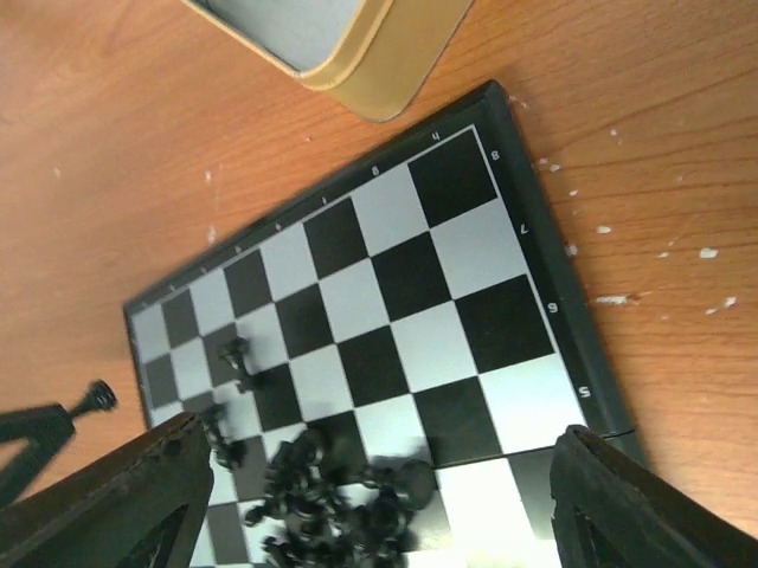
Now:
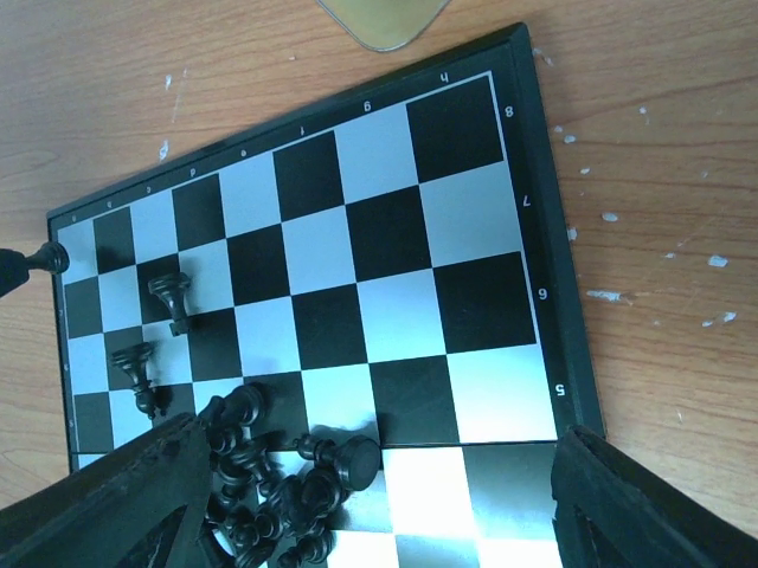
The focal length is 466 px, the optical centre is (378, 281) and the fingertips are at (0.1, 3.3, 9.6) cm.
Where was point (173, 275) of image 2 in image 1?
[234, 341]
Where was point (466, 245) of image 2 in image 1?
[478, 275]
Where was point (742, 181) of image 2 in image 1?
[714, 179]
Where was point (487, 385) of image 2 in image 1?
[520, 397]
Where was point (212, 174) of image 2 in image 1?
[254, 249]
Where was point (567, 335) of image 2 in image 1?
[582, 341]
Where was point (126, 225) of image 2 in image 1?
[188, 304]
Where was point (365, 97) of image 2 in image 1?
[373, 163]
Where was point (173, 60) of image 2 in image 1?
[210, 158]
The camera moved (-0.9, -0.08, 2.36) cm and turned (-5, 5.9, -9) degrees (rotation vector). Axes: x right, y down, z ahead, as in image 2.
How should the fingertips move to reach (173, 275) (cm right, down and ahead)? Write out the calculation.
In image 1: (234, 341)
Lens distortion: small
Without the rotation = (234, 341) rotated by (5, -5.9, 9) degrees = (176, 274)
Disparity in x = 176 - 173 = 3 px, too small to triangulate
Depth ≈ 21.0 cm
Right of the camera = (x - centre x) * depth / focal length = (173 - 378) * 21.0 / 466 = -9.2 cm
Down from the camera = (y - centre y) * depth / focal length = (275 - 281) * 21.0 / 466 = -0.3 cm
From the fingertips = (right, down, depth) - fingertips = (-9.2, -0.3, 21.0) - (0.1, 3.3, 9.6) = (-9.3, -3.6, 11.4) cm
Between the fingers? no
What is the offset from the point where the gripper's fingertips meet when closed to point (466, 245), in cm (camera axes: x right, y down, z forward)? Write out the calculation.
In image 1: (478, 275)
Lens distortion: small
Without the rotation = (478, 275) rotated by (5, -5.9, 9) degrees = (432, 247)
Disparity in x = 432 - 466 = -34 px
Pixels from centre = 432 - 378 = 54 px
Depth = (focal length * move right - pixels from centre * move ahead) / disparity = (466 * (-0.9) - 54 * 2.36) / (-34) = (-419.4 - 127.44) / (-34) = -546.84 / (-34) = 16.1 cm
Right of the camera = (x - centre x) * depth / focal length = (466 - 378) * 16.1 / 466 = 3.0 cm
Down from the camera = (y - centre y) * depth / focal length = (245 - 281) * 16.1 / 466 = -1.2 cm
From the fingertips = (right, down, depth) - fingertips = (3.0, -1.2, 16.1) - (0.1, 3.3, 9.6) = (2.9, -4.5, 6.5) cm
Between the fingers? no
